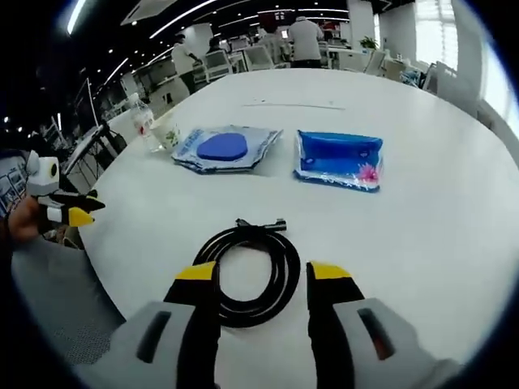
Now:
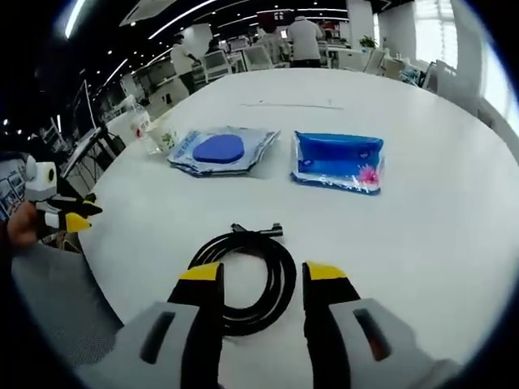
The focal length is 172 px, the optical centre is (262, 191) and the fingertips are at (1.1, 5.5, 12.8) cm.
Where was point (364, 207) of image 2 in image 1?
[364, 204]
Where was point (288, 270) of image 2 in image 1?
[292, 263]
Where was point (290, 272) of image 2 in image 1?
[295, 266]
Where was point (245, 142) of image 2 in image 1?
[248, 140]
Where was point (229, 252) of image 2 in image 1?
[233, 246]
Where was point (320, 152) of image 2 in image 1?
[322, 151]
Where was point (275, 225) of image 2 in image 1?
[279, 220]
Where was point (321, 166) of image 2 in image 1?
[323, 164]
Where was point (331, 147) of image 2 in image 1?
[333, 146]
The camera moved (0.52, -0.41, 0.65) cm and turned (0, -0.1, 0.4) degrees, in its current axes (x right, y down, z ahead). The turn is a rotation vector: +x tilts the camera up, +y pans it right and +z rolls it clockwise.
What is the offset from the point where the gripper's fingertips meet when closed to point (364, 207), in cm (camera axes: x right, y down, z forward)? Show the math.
Match in image 1: (364, 204)
Lens distortion: too large to triangulate
Depth by eye ≈ 18.2 cm
Right of the camera ≈ 12.4 cm
Down from the camera ≈ 1.8 cm
Offset = (right, down, depth) - fingertips = (12.4, 1.8, 18.2) - (1.1, 5.5, 12.8) = (11.3, -3.7, 5.4) cm
Between the fingers? no
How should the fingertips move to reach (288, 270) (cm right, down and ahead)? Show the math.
Match in image 1: (292, 263)
Lens distortion: small
Without the rotation = (292, 263) rotated by (0, 0.1, -0.4) degrees = (293, 263)
Parallax in y = 263 - 270 = -7 px, too small to triangulate
Depth by eye ≈ 14.1 cm
Right of the camera ≈ 2.3 cm
Down from the camera ≈ 7.0 cm
Offset = (right, down, depth) - fingertips = (2.3, 7.0, 14.1) - (1.1, 5.5, 12.8) = (1.2, 1.5, 1.3) cm
Between the fingers? maybe
